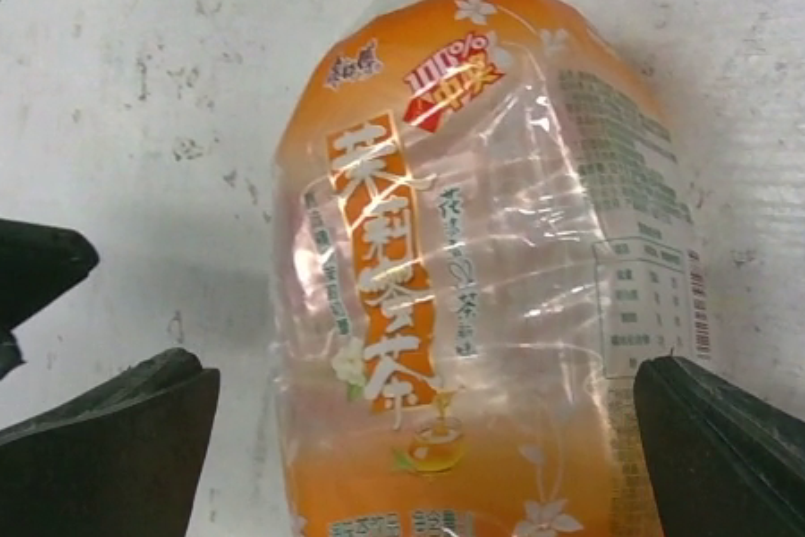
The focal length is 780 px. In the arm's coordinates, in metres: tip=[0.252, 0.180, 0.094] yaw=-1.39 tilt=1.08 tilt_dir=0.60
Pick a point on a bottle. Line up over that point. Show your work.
Bottle: at (489, 276)
Spot straight below the gripper: (481, 361)
Gap right in the image ≈ 0.001 m
Gap up in the image ≈ 0.018 m
Image right, in the arm's axes = (cos(yaw), sin(yaw)) = (cos(-1.39), sin(-1.39)) = (0.180, -0.984)
Image up, in the arm's axes = (-sin(yaw), cos(yaw)) = (0.984, 0.180)
Move = gap right × image right + gap up × image up = 0.001 × (0.180, -0.984) + 0.018 × (0.984, 0.180) = (0.018, 0.002) m
Goal = tip + move = (0.252, 0.180) + (0.018, 0.002) = (0.270, 0.182) m
Distance to move = √(0.018² + 0.002²) = 0.018 m
Lined up before the move (within 0.02 m)? 0.018 < 0.02, so yes
